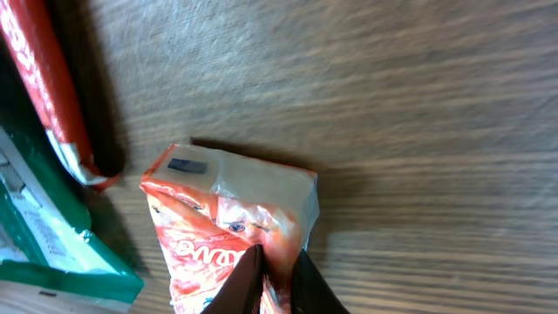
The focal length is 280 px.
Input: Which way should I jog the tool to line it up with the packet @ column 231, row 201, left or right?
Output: left
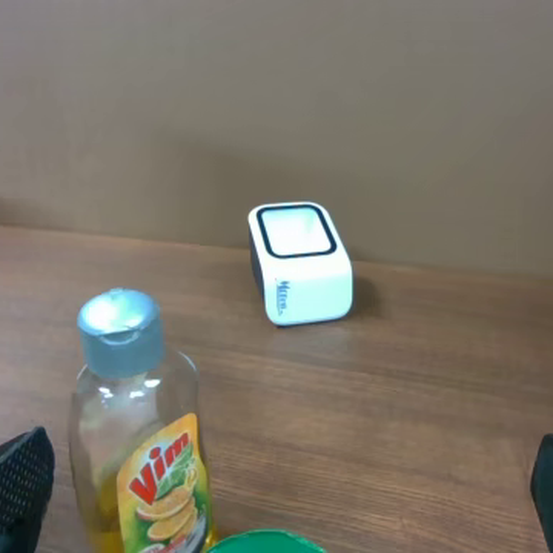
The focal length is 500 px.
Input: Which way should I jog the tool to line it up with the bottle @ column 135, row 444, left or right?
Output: left
